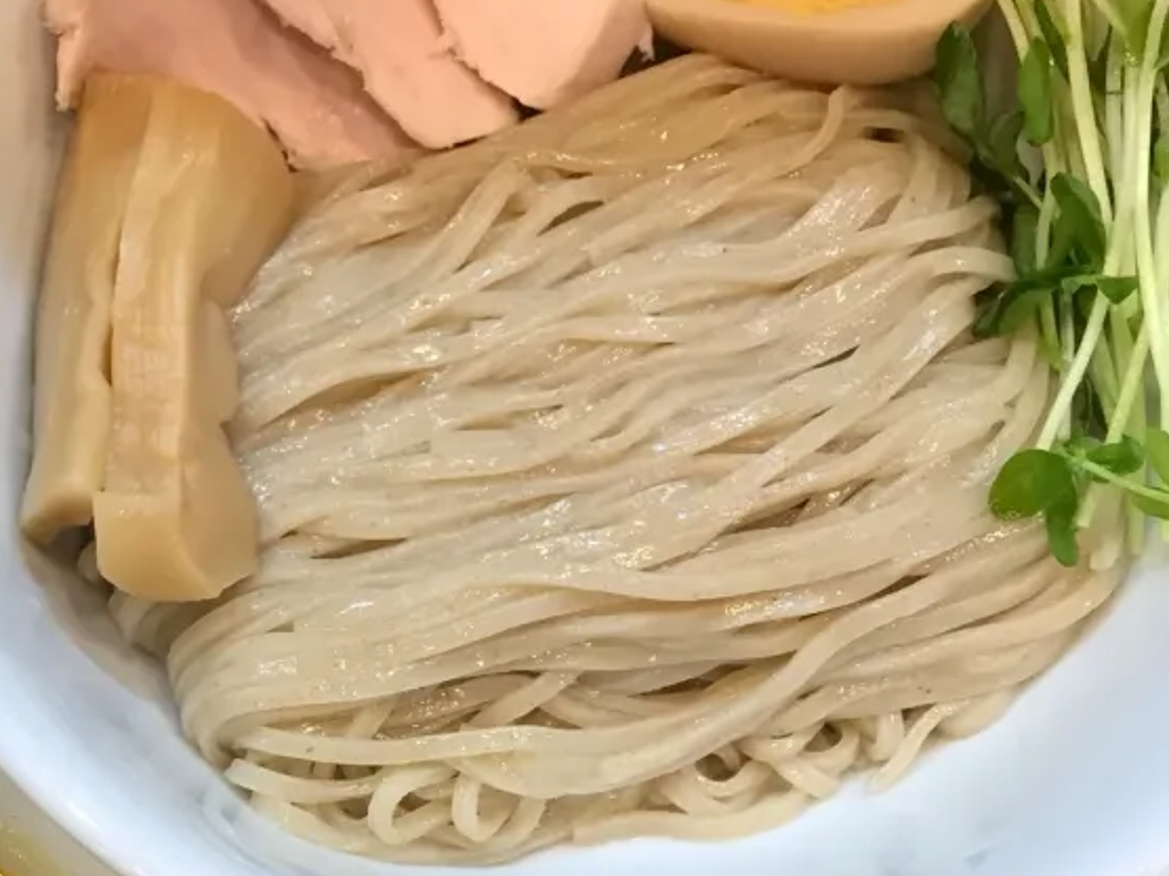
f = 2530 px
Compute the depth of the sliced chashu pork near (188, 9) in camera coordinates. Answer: The depth is 40.2 cm.
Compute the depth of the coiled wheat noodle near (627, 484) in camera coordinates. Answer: The depth is 40.0 cm.
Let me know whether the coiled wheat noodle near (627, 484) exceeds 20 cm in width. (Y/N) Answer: N
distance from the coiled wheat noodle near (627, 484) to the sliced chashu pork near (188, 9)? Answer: That's roughly 10.3 cm.
